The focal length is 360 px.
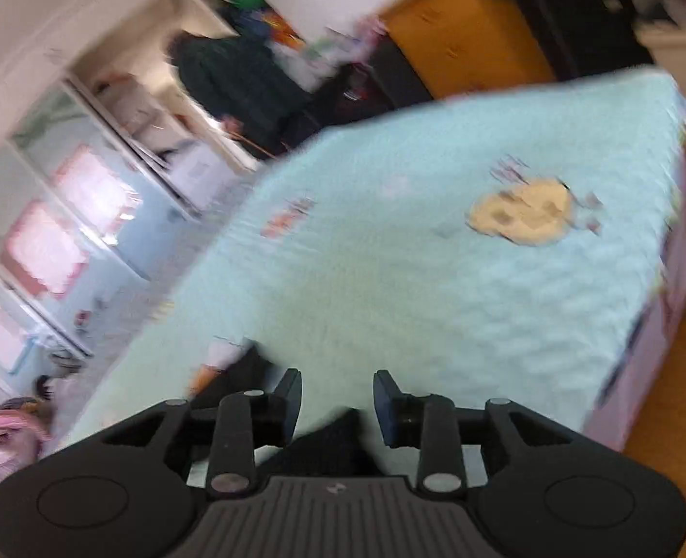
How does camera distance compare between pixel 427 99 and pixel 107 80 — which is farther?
pixel 107 80

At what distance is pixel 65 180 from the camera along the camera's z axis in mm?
1822

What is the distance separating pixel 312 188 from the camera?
590 millimetres

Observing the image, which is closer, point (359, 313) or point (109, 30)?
point (359, 313)

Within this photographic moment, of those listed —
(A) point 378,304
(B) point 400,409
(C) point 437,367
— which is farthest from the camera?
(A) point 378,304

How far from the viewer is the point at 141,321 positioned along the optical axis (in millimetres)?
933

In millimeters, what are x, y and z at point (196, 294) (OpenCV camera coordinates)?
(-282, 27, 657)

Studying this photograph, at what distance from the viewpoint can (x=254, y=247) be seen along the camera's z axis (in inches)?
23.20

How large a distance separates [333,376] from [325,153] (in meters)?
0.56

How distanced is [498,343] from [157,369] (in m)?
0.55

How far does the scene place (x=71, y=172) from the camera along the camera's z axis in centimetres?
183.8

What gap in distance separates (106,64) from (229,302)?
9.540ft

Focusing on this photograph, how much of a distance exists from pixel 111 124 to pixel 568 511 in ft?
8.87

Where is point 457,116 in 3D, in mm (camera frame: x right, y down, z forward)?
(140, -200, 397)

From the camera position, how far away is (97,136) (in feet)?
6.20

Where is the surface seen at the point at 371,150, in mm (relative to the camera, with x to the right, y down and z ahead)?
(43, -196, 524)

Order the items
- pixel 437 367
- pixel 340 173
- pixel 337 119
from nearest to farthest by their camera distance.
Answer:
1. pixel 437 367
2. pixel 340 173
3. pixel 337 119

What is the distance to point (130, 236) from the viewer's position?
2133 mm

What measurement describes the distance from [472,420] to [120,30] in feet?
10.09

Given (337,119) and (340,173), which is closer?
(340,173)

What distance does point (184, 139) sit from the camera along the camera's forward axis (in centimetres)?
225.0

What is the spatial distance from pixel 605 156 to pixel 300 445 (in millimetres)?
275

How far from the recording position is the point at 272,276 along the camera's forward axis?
17.67 inches
